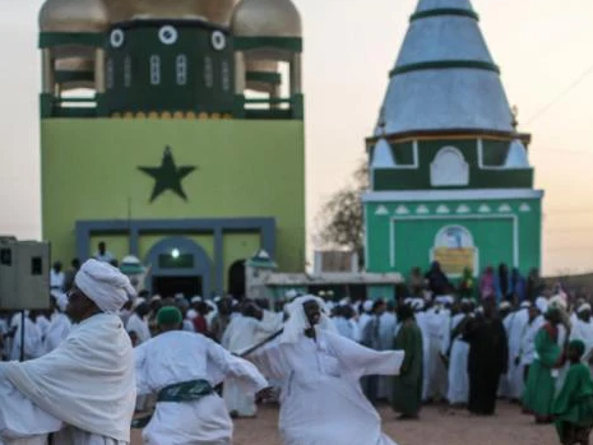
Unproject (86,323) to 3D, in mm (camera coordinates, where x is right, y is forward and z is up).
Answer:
(-997, 5932, -477)

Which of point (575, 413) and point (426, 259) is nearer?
point (575, 413)

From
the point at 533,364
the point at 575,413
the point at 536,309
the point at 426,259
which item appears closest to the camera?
the point at 575,413

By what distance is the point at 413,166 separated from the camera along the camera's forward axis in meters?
36.6

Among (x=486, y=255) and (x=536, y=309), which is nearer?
(x=536, y=309)

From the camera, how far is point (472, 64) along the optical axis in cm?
3757

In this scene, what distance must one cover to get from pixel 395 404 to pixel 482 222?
1872 cm

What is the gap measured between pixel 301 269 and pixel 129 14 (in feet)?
31.8

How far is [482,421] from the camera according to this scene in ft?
58.2

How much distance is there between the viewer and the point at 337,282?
31314mm

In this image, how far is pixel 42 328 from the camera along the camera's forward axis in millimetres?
20434

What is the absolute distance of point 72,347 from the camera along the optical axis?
578cm

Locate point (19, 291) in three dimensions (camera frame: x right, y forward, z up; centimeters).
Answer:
(-295, 1337, -73)

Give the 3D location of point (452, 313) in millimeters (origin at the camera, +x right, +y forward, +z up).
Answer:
(2584, 20842, -1504)

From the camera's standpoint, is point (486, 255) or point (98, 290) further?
point (486, 255)

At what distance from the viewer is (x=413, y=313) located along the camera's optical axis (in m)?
19.3

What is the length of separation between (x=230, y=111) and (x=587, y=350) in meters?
25.2

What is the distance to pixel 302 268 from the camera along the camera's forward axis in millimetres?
38072

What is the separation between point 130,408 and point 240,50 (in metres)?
34.8

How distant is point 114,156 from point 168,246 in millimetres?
3258

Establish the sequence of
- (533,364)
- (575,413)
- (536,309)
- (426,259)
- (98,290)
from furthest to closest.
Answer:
(426,259) > (536,309) > (533,364) > (575,413) > (98,290)

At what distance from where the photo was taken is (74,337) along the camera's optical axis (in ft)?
19.2

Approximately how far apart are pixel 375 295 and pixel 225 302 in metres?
9.96
